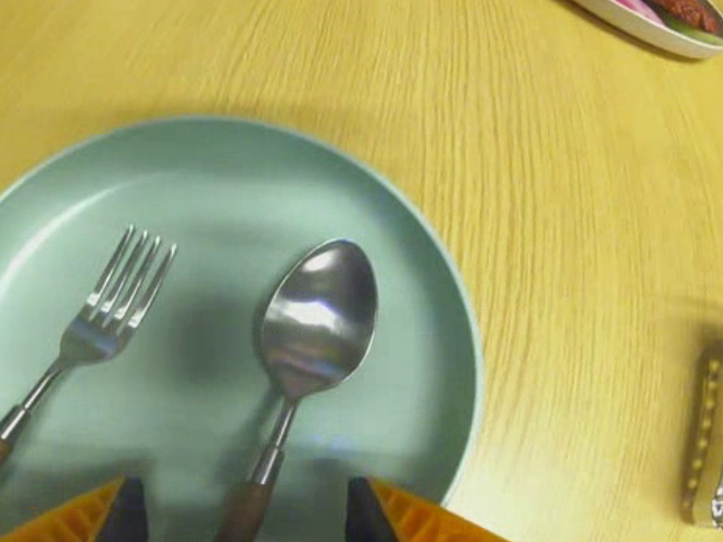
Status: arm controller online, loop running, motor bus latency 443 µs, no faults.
**Question:** Checking: how far is the desk near <567, 211> from my camera right now? In cm, please. A rough figure will do.
**Answer:** 22

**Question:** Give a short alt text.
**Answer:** Fork and spoon on a green plate

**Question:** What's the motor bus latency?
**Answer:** 443 µs

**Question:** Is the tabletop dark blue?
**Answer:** No, the tabletop is a yellowish wood colour.

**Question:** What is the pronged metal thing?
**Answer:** It is a fork.

**Question:** Looking at this photo, what's the depth of the spot at <375, 122>? In cm, please. A rough figure will do.
**Answer:** 23

